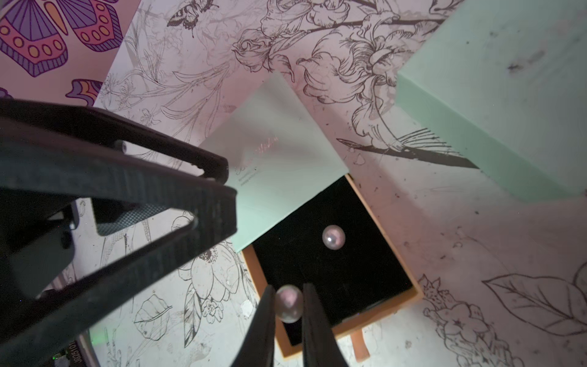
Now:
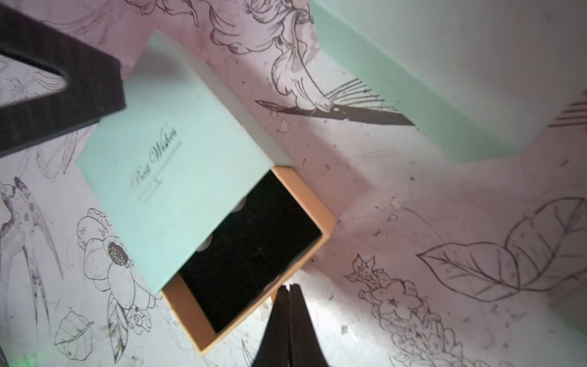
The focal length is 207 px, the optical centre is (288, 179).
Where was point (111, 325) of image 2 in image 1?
[187, 311]
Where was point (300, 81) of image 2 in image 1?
[376, 127]
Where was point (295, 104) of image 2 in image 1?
[371, 143]
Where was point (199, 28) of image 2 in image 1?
[295, 83]
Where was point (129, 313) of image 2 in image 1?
[204, 303]
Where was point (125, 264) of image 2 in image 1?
[207, 259]
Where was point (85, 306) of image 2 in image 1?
[167, 292]
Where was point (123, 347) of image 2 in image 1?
[194, 333]
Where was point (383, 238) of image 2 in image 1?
[449, 262]
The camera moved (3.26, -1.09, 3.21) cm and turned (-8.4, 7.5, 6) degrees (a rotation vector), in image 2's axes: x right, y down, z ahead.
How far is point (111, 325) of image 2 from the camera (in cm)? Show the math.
Match in image 1: (187, 311)
Lens distortion: small, but non-square pixels can throw off triangulation
Depth ≈ 16.8 cm
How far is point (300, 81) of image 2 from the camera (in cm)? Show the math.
Match in image 1: (376, 127)
Lens distortion: small, but non-square pixels can throw off triangulation
Depth ≈ 11.8 cm
